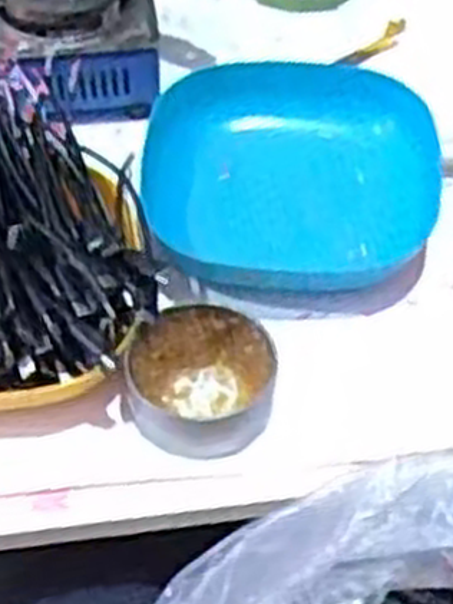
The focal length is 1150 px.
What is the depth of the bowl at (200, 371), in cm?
49.3
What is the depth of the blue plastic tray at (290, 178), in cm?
56.2
